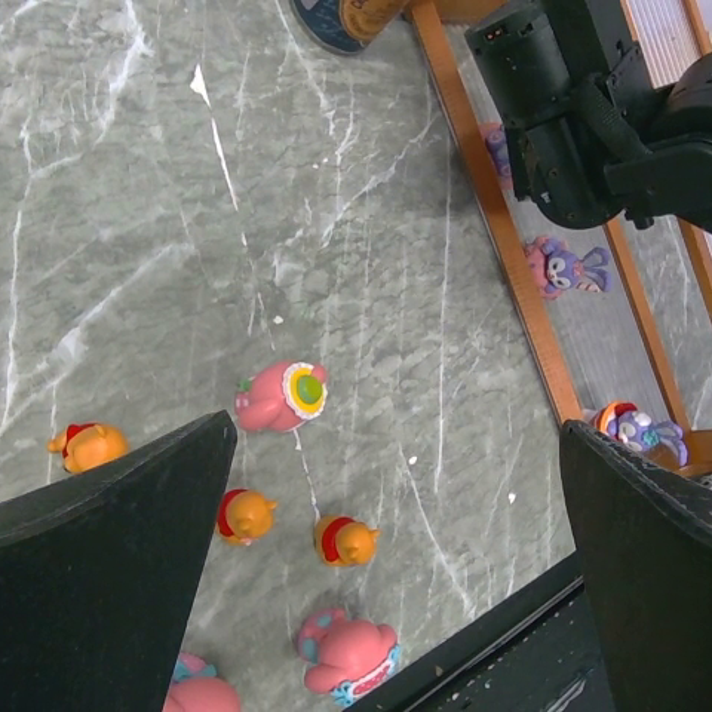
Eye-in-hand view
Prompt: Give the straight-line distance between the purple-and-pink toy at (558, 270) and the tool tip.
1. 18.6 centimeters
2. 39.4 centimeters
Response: 2

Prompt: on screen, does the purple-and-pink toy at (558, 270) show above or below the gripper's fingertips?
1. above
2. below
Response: 1

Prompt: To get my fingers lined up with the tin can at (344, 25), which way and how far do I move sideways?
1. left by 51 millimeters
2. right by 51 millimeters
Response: 1

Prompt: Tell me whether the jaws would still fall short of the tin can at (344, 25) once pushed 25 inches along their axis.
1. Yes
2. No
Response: 2

